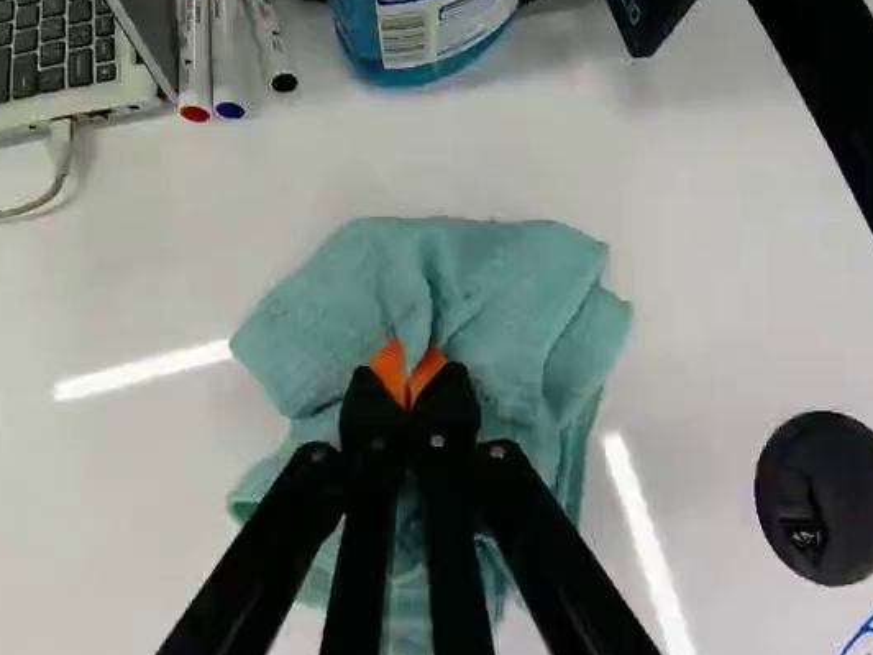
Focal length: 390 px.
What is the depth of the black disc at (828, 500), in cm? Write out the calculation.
Actual span ~ 9.1 cm
Opposite edges: (828, 411), (828, 586)
Span in pixels = 586 - 411 = 175 px
Depth = focal length * actual span / span in pixels = 390 * 9.1 / 175 = 20.3 cm
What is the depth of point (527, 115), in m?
0.250
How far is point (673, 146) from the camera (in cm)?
24.6
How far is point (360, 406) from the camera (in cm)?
13.7
